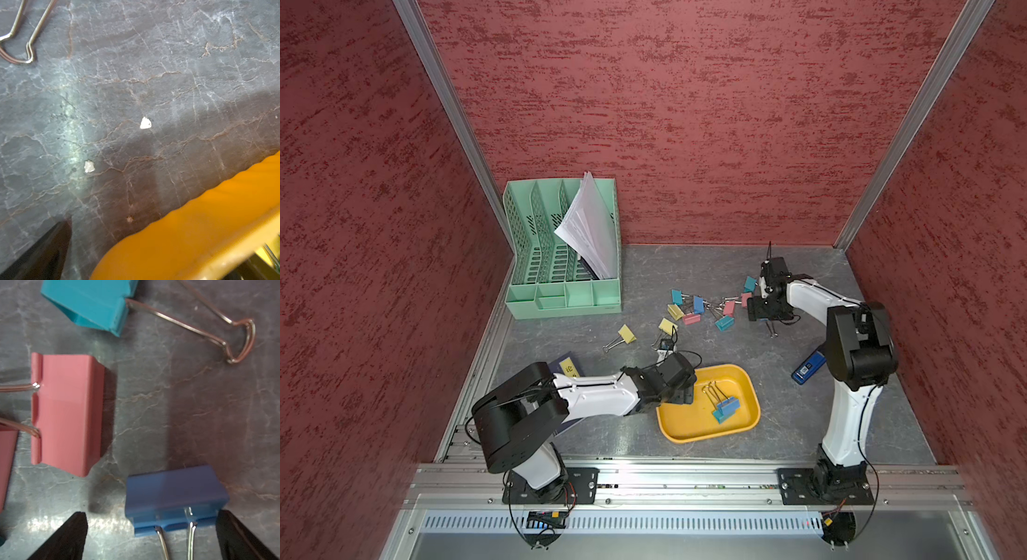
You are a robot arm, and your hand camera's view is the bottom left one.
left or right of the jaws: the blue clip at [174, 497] Right, as far as I can tell.
